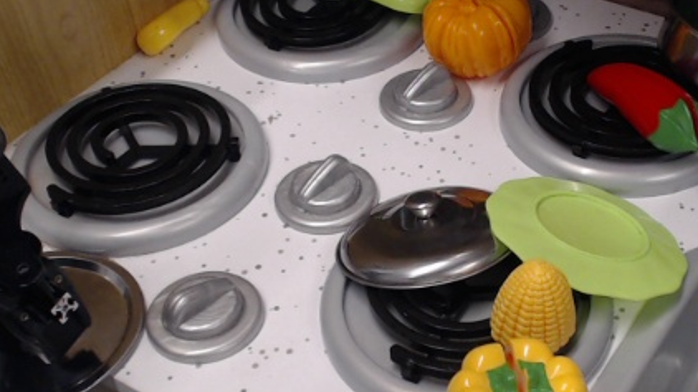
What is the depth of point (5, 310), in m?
0.402
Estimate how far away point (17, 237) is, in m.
0.401
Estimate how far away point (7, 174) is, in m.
0.406
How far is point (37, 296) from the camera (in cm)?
40.5
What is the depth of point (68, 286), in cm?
40.5
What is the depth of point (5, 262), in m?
0.394
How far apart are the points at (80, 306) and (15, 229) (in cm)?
5.1
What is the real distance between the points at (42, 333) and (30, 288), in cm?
2.3
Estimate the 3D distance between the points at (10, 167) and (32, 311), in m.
0.059
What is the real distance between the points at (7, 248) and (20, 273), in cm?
1.6
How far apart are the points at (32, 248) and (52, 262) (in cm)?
1.5
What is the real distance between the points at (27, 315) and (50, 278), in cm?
2.1
